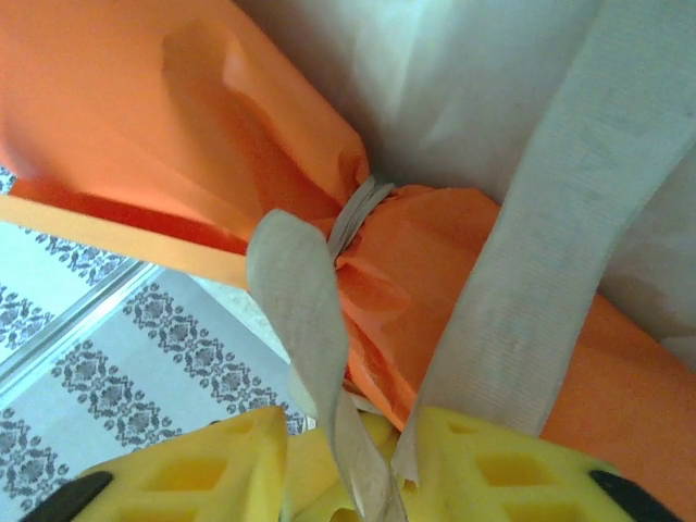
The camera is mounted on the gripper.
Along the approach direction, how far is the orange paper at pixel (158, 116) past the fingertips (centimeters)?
That'd be 1.9 cm.
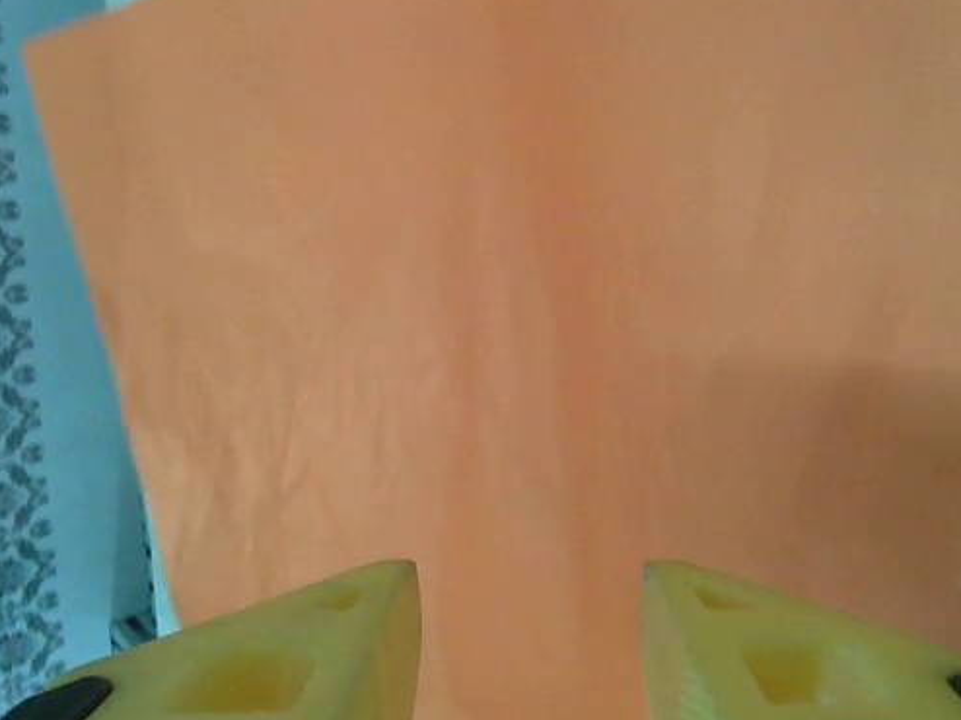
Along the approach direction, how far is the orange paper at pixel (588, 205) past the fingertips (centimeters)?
That'd be 13.6 cm.
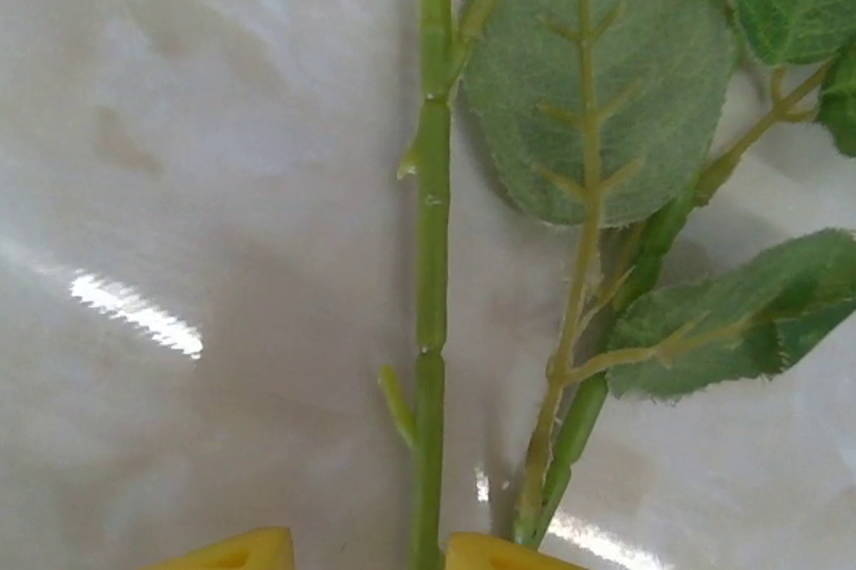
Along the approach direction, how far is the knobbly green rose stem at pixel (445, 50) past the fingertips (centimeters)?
That'd be 3.6 cm.
